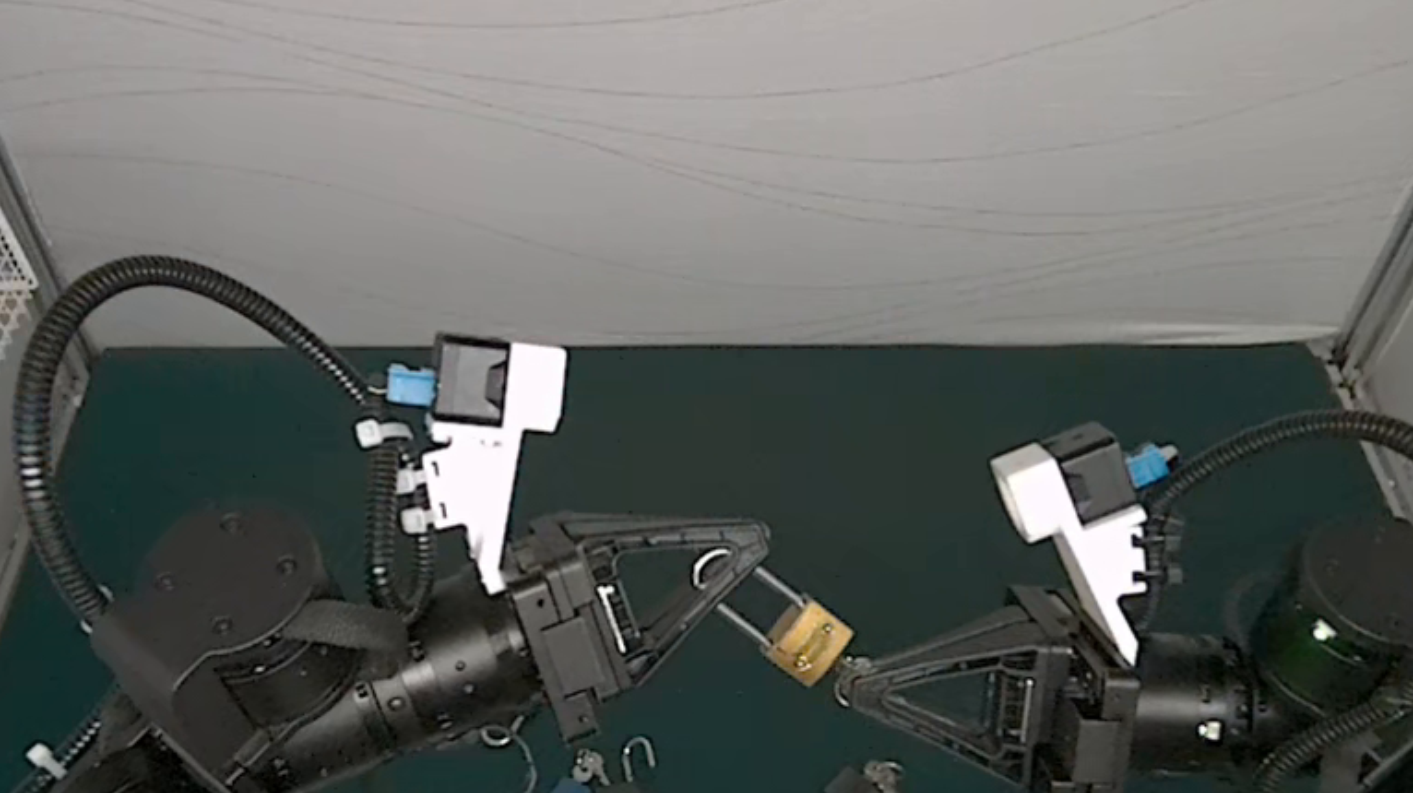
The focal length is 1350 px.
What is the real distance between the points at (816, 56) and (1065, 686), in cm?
64.4
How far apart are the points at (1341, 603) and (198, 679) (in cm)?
39.0
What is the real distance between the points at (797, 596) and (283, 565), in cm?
21.1
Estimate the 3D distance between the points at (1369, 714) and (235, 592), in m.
0.405
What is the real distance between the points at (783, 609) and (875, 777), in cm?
46.0
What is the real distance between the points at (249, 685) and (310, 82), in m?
0.763
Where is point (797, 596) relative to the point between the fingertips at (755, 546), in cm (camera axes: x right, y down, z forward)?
1.8, 2.1, 1.1
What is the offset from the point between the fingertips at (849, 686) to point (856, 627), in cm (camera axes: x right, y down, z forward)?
0.1, -2.6, -1.5
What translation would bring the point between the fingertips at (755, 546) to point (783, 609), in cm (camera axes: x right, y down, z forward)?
1.2, 2.6, 1.4
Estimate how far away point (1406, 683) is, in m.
0.465
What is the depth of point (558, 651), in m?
0.468
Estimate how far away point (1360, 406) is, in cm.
127.4
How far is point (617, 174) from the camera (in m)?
1.118
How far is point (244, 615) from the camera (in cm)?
41.2
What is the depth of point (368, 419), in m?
0.474
